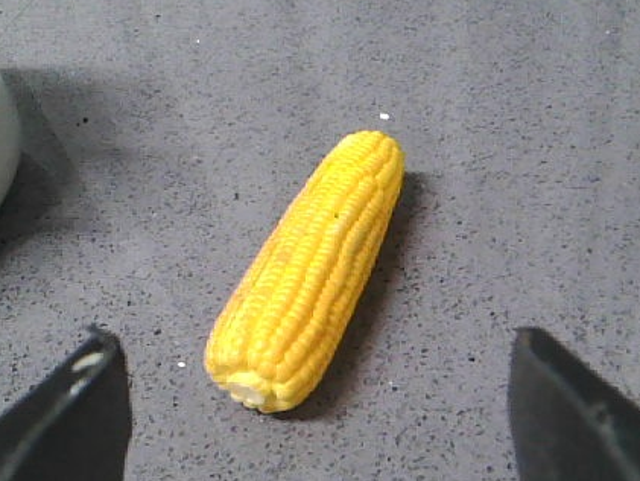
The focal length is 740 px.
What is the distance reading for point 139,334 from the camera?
0.37 meters

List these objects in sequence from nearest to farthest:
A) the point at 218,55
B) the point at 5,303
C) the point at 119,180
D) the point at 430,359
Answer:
the point at 430,359 < the point at 5,303 < the point at 119,180 < the point at 218,55

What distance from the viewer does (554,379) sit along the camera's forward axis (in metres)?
0.10

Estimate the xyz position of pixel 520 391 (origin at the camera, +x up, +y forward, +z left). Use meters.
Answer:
(-0.020, 0.102, -0.027)

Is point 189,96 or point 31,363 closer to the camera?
point 31,363

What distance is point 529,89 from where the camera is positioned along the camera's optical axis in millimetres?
461

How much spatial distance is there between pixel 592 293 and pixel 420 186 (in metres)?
0.11

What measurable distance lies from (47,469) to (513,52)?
0.46m

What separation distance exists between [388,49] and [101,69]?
0.707 ft

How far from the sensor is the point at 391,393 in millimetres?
326

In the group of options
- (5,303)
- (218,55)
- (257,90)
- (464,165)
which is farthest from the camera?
(218,55)

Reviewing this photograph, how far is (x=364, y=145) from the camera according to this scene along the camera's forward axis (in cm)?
37.5

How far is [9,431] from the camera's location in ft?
0.29

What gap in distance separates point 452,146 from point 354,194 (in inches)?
4.24

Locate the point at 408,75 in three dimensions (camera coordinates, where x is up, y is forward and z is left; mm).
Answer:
(110, 490, -59)

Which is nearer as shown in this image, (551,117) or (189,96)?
(551,117)

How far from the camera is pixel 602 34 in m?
0.49

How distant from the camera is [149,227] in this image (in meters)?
0.42

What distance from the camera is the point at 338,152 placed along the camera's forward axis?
0.38 m

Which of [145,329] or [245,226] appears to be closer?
[145,329]

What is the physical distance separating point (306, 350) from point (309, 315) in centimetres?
1.5

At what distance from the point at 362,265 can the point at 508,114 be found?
6.63 inches

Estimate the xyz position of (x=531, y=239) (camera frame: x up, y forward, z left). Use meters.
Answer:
(0.001, 0.375, -0.106)
